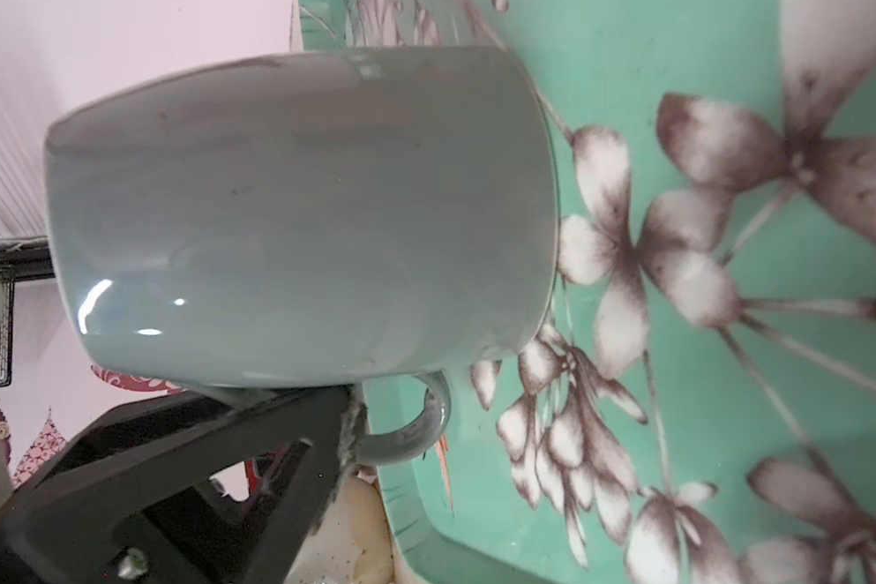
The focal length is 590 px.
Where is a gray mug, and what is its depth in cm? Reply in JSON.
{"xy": [304, 210], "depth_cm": 12.5}
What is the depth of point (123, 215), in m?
0.120
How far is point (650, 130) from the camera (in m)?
0.110
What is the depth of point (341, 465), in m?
0.175
